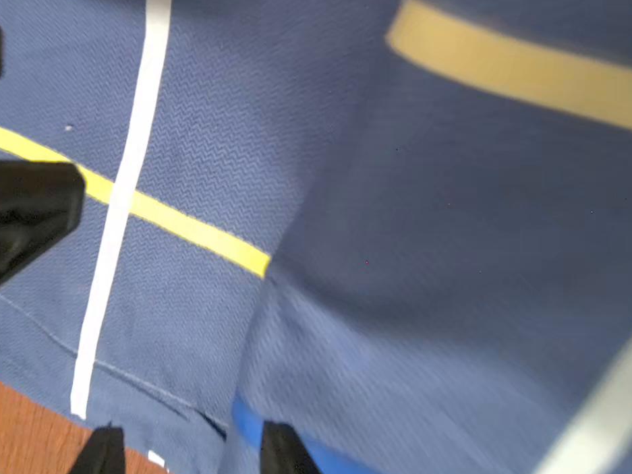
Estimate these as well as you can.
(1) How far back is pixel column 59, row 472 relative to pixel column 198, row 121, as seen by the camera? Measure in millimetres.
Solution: 79 millimeters.
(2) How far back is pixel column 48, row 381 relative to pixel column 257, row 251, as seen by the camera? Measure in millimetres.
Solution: 39 millimeters.
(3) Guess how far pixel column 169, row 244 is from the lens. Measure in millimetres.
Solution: 161 millimeters.
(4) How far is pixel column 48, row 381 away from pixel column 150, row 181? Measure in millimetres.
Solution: 116 millimeters.
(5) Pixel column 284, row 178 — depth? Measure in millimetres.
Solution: 149 millimeters.
